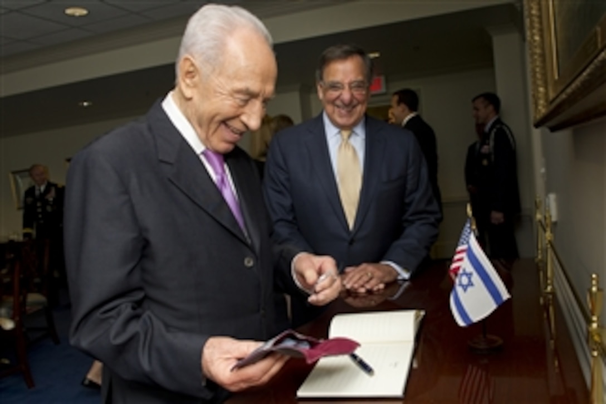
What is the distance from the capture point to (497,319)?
1339 millimetres

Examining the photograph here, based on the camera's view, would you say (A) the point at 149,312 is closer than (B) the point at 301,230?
Yes

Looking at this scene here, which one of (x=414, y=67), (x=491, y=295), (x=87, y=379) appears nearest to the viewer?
(x=491, y=295)

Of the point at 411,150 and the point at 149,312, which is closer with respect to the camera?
the point at 149,312

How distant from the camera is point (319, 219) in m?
2.17

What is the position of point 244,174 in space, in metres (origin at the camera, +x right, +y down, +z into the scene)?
(-0.16, -0.07, 1.50)

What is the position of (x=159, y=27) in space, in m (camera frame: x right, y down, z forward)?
(-1.57, -1.90, 6.12)

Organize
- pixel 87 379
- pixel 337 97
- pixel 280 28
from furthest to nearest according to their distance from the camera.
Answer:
pixel 280 28 > pixel 87 379 > pixel 337 97

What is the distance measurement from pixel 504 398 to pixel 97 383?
3.58 meters

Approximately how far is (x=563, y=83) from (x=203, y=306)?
2.95 ft

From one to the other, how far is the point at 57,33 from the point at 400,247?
535 centimetres

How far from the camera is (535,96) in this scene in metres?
1.81

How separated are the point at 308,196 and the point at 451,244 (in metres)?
7.20

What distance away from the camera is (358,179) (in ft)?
7.27

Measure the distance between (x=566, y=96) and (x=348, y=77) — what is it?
117 cm

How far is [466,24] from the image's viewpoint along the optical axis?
6020 millimetres

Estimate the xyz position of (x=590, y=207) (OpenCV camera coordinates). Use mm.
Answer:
(613, 11, 1193)

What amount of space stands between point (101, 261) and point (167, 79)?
23.2 feet

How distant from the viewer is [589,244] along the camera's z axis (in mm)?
1238

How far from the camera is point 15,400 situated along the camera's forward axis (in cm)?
389

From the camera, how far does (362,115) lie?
2.27m

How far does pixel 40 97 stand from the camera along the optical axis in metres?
7.97

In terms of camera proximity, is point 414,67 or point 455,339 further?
point 414,67
